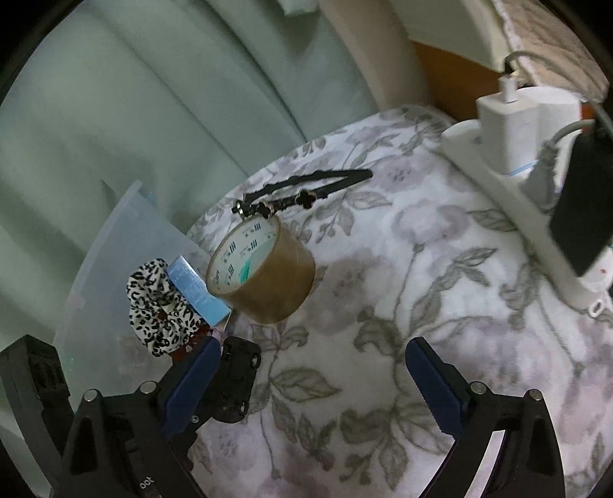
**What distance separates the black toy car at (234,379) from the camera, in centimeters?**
I'd say 16.9 centimeters.

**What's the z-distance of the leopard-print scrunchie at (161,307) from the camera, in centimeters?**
Approximately 17.9 centimeters.

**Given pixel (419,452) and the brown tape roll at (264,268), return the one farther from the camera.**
The brown tape roll at (264,268), I'd say.

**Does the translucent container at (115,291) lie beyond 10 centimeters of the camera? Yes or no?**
yes

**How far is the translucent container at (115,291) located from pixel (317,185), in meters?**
About 0.272 meters apart.

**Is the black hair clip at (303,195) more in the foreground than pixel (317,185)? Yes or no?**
yes

